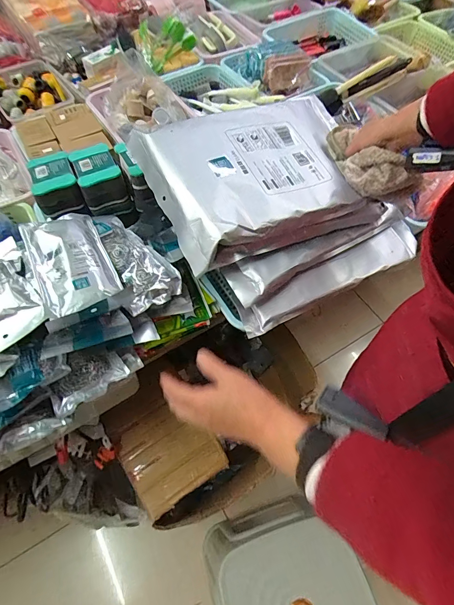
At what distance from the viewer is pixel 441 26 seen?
127.9 centimetres

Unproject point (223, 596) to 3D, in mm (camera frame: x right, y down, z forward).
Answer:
(-6, 527, 613)

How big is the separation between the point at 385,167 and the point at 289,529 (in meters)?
0.67

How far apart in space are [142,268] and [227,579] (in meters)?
0.58

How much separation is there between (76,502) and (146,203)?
2.408 feet

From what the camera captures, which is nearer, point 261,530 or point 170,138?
point 170,138

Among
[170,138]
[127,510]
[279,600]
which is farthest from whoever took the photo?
[127,510]

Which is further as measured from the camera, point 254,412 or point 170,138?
point 170,138

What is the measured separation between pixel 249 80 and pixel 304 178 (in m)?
0.64

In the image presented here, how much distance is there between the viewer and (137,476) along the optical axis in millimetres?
679

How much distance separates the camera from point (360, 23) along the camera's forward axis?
124.2cm

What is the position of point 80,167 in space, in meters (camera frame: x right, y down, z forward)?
(-0.287, -0.264, 0.669)

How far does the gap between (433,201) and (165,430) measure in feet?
2.49

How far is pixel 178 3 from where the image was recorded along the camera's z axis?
1.14 metres

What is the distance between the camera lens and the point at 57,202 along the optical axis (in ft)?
2.12

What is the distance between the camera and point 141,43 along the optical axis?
3.466 ft

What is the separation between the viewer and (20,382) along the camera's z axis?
463 mm

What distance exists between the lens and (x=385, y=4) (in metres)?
1.29

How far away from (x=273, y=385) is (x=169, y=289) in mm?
608

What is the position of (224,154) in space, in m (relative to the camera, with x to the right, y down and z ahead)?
(-0.004, -0.243, 0.561)

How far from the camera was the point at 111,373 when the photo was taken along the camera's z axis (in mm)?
507

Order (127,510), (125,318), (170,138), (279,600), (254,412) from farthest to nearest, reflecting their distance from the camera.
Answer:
1. (127,510)
2. (279,600)
3. (170,138)
4. (125,318)
5. (254,412)

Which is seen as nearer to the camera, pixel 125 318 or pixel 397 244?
pixel 125 318
